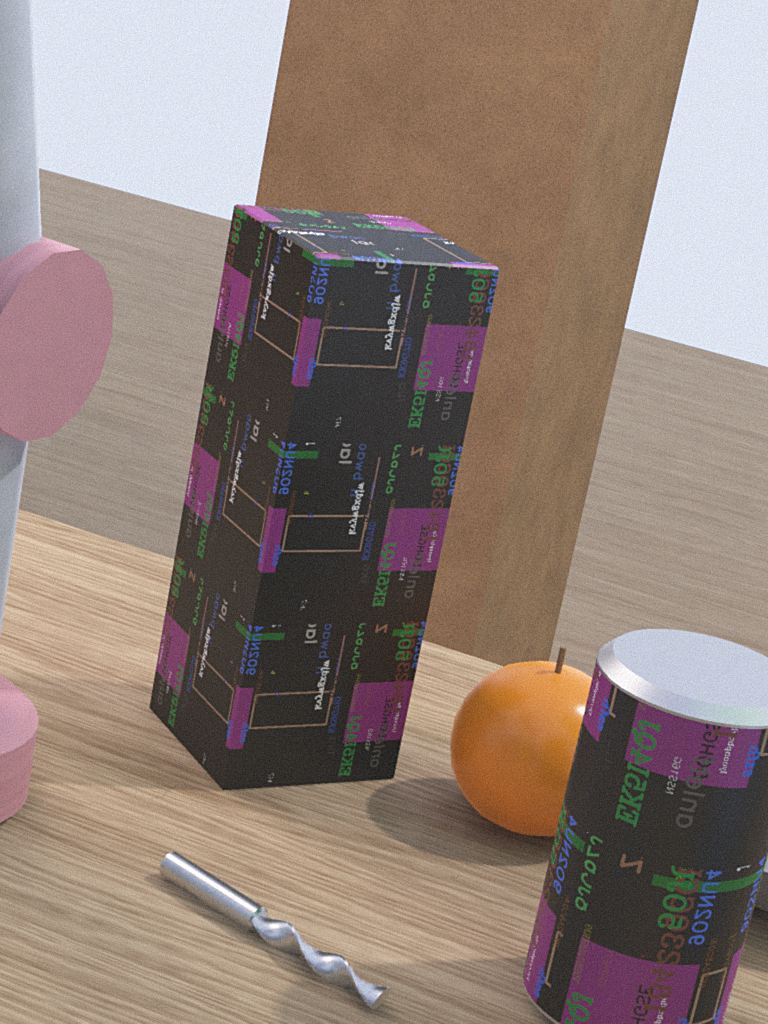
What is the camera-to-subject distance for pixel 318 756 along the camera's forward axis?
857 millimetres

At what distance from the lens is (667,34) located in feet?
7.733

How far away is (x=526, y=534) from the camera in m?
2.409

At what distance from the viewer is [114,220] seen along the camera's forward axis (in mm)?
5555

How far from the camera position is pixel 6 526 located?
2.487 ft

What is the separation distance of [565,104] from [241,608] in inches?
56.04

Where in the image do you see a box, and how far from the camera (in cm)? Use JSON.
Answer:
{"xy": [318, 493], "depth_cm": 81.3}

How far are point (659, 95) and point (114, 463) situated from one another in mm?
1646

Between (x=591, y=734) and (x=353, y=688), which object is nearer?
(x=591, y=734)

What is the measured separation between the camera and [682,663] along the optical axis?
0.707 metres

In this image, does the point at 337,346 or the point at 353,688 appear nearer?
the point at 337,346

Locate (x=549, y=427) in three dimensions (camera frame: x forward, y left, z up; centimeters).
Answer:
(236.9, -17.1, 8.7)

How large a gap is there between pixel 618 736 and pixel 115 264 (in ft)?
14.887

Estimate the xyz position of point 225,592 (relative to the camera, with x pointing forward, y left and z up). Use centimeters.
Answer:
(83.9, 5.8, -2.9)

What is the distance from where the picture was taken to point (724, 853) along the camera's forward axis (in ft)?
2.280

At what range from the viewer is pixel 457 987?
740 mm

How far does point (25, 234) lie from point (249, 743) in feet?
0.721

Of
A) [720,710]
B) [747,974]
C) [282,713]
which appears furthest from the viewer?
[282,713]
